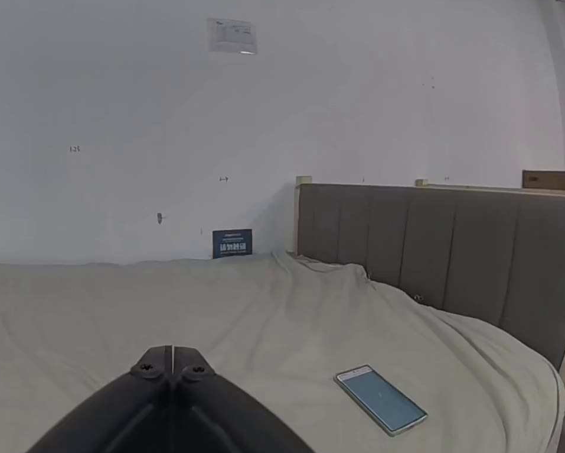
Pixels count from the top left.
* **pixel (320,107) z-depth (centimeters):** 154
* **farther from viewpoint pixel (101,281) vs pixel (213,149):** pixel (213,149)
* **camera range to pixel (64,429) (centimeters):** 5
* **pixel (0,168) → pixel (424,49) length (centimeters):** 236
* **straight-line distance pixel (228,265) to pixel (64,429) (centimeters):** 118
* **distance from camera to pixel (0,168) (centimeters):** 95
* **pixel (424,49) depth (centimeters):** 184
